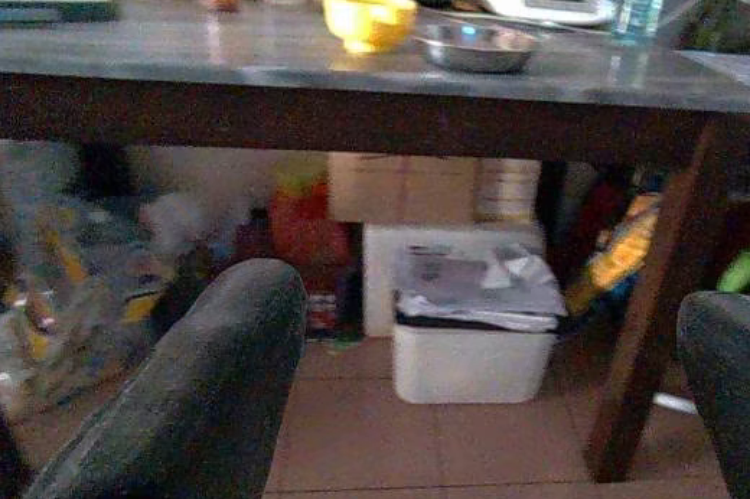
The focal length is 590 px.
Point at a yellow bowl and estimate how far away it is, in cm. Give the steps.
Position in the image: (371, 23)
Edges: (326, 22), (413, 22)
Size in pixels = 413 − 326 = 87 px
Actual size ≈ 10.7 cm
Depth = focal length × actual size ÷ size in pixels = 590 × 10.7 ÷ 87 = 72.6 cm
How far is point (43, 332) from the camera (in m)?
1.10
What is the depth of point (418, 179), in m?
1.20
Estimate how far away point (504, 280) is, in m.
1.14
